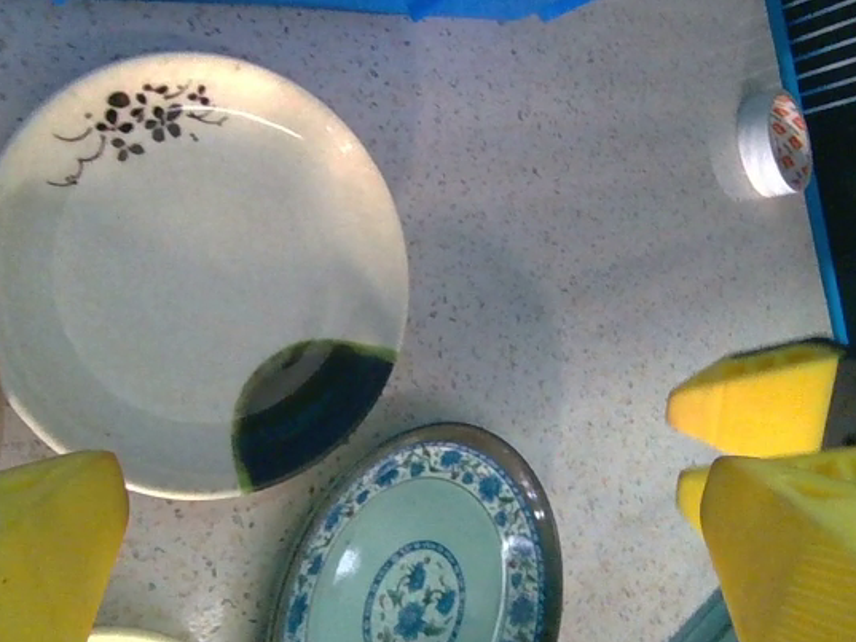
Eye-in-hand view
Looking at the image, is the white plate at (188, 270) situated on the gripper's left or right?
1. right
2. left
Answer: 2
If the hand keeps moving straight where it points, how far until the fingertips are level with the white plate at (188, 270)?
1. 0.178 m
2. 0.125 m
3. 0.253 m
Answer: 2
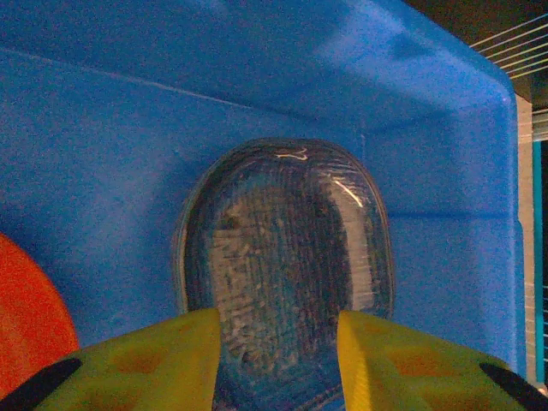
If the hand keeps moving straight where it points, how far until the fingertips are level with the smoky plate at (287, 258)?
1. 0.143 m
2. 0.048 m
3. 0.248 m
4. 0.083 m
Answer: 4
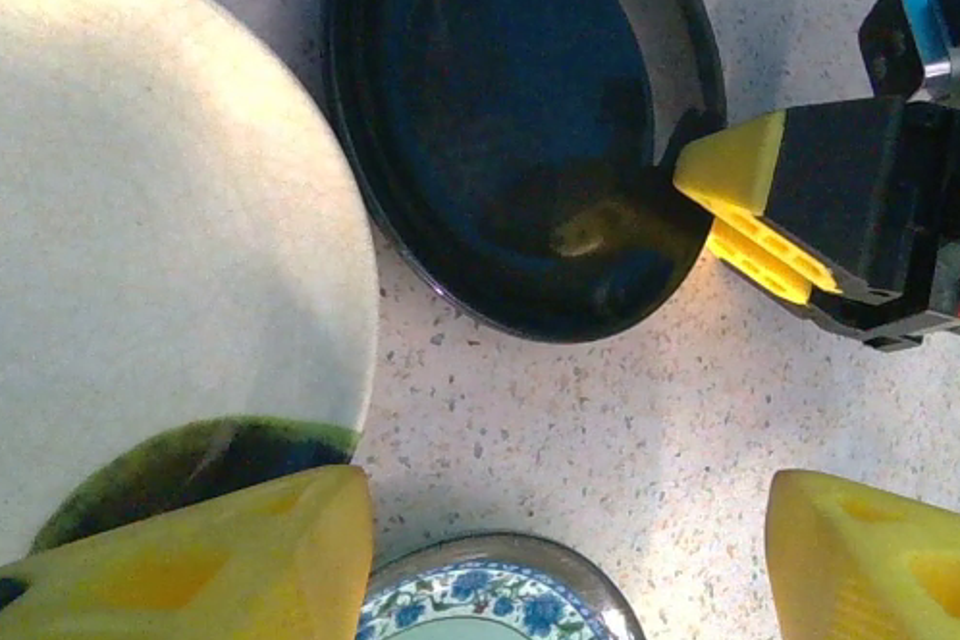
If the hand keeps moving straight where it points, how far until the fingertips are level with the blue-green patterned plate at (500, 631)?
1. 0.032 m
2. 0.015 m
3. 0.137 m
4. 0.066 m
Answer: 4
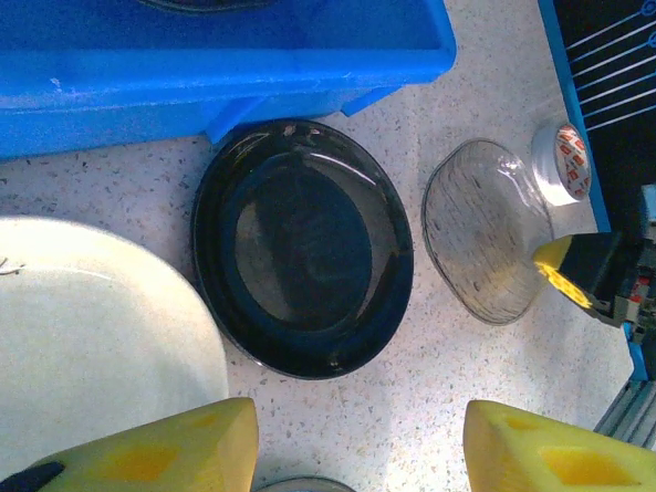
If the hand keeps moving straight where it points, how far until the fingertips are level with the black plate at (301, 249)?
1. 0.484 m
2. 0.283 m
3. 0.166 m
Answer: 3
